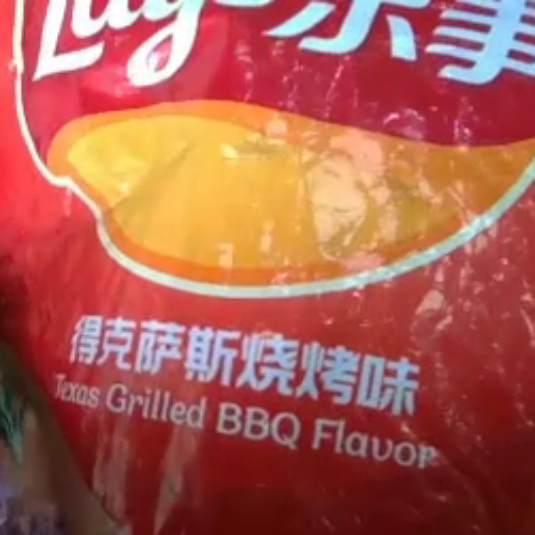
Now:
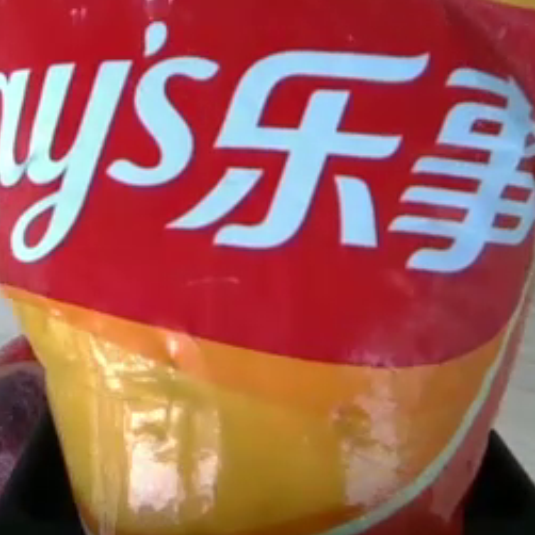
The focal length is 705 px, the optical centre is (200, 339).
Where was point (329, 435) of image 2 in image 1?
moved
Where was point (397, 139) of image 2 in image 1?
moved
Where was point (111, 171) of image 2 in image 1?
moved
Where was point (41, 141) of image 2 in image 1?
moved
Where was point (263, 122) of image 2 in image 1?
moved
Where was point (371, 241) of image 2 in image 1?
moved
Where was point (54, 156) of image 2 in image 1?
moved
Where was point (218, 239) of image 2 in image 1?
moved
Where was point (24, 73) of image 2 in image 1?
moved
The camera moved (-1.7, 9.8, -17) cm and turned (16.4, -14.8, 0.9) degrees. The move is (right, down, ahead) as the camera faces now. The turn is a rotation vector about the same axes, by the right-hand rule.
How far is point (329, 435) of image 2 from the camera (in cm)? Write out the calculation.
Match in image 1: it moved, so can't triangulate
Estimated depth: about 6.5 cm
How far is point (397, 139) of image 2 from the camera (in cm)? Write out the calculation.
Match in image 1: it moved, so can't triangulate
Estimated depth: about 5.9 cm
